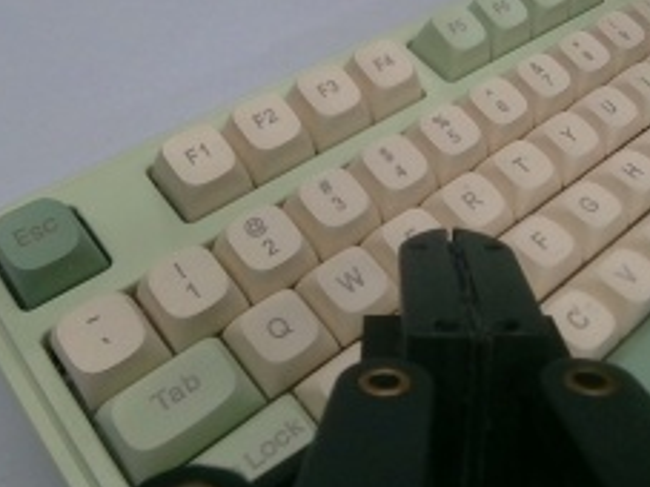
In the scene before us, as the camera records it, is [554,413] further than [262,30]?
No

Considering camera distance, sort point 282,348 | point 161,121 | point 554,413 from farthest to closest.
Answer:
point 161,121 → point 282,348 → point 554,413

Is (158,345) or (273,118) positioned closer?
(158,345)

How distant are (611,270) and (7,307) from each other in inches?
5.22

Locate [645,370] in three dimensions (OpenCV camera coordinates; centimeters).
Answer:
(6.9, 2.7, 12.7)

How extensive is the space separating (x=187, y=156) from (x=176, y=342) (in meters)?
0.04

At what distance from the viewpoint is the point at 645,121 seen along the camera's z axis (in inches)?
6.85

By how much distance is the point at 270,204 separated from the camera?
0.470 ft

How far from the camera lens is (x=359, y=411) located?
2.58 inches

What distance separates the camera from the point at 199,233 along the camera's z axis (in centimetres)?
14.7

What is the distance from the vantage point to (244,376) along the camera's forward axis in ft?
0.41

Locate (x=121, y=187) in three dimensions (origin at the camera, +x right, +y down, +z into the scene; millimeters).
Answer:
(-48, -13, 153)

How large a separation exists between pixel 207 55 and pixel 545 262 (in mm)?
148

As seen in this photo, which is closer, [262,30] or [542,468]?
[542,468]

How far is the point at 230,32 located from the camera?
0.780ft

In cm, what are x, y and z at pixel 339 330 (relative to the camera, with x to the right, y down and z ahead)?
(0.3, 1.8, 13.2)

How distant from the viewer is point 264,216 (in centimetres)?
14.2

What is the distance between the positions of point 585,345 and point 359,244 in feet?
0.18

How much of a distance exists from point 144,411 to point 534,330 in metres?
0.08

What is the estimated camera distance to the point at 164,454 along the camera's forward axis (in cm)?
11.6

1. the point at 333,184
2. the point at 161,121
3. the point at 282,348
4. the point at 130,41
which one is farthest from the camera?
the point at 130,41

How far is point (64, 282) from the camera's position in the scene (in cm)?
13.6

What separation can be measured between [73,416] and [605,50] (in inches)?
6.76
